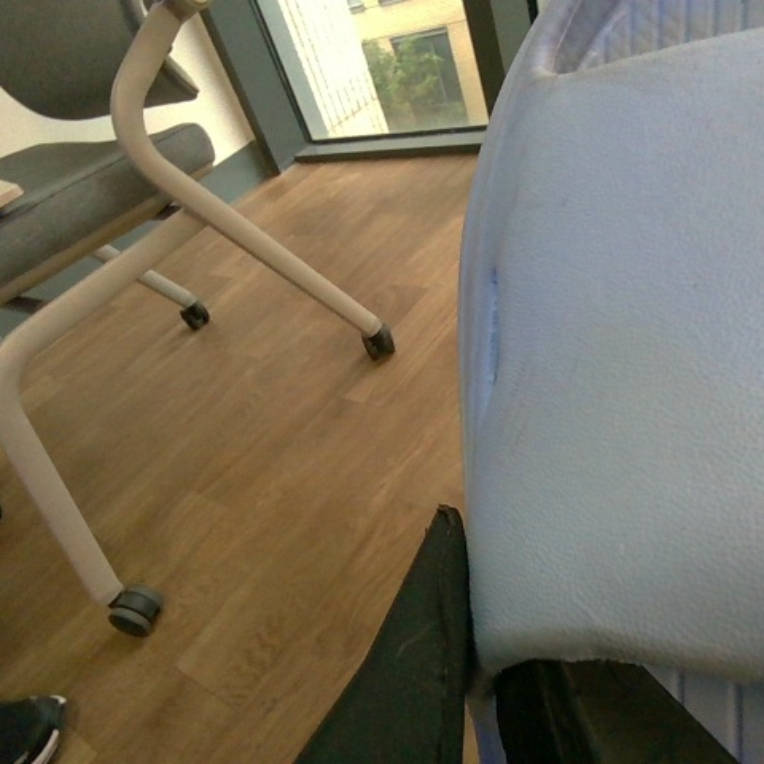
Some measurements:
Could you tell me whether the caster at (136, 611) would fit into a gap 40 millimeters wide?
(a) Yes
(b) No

(b)

